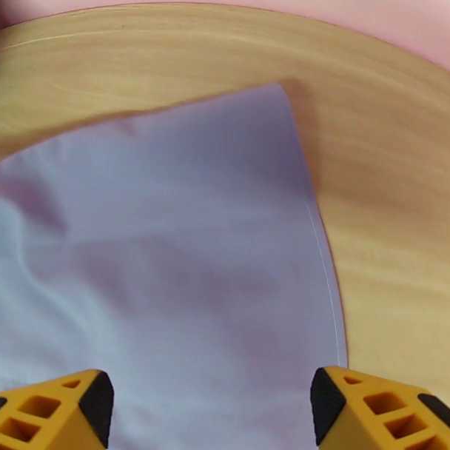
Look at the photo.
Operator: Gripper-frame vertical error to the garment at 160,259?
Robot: The TCP, moving up or down in the end effector's frame to center on the garment at 160,259, needs to go 2.8 cm down.
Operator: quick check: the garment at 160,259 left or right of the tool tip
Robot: The lateral correction needed for the garment at 160,259 is to the left.
